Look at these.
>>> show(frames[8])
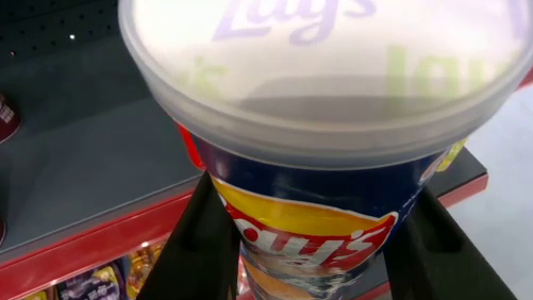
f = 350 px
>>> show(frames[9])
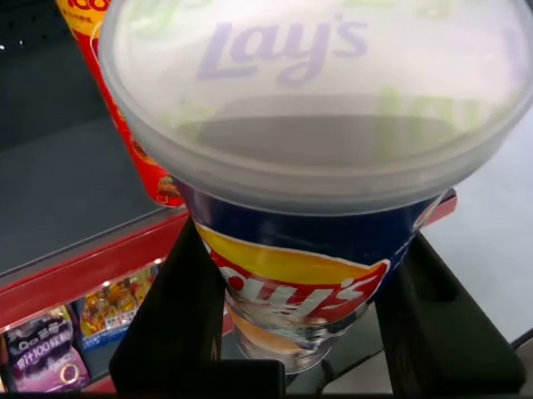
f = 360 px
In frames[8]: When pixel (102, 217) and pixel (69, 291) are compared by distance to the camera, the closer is pixel (102, 217).
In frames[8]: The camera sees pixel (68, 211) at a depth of 329 mm.
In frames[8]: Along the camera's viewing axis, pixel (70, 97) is 434 mm out.
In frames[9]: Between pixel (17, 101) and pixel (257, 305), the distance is 438 mm.
